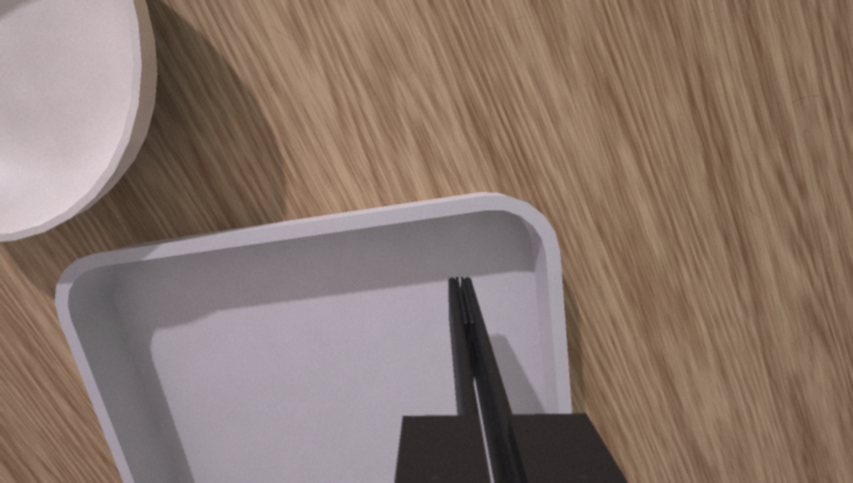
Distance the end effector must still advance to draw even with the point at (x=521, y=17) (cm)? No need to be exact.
3 cm
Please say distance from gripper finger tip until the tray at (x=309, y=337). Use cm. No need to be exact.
9 cm
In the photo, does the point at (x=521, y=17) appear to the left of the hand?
no
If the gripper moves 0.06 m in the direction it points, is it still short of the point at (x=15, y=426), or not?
no
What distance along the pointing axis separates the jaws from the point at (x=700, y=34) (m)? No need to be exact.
0.03 m
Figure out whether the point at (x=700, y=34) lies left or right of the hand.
right
